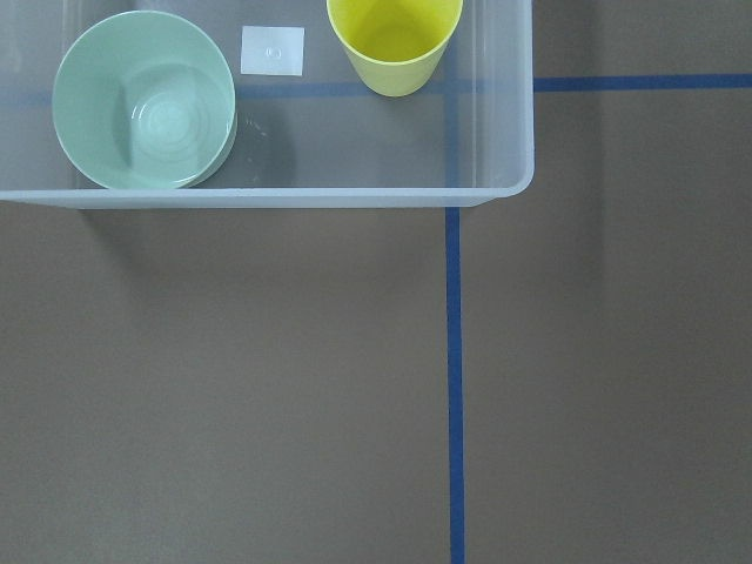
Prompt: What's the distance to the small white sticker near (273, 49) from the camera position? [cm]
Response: It's roughly 39 centimetres from the lens.

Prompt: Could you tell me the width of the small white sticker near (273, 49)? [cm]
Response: Probably around 4 centimetres.

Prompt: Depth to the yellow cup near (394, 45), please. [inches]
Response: 15 inches, roughly.

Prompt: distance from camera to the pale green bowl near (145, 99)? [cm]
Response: Its depth is about 39 centimetres.

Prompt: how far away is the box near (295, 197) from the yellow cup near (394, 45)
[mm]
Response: My estimate is 156 millimetres.

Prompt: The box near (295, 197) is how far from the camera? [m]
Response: Somewhere near 0.31 metres.

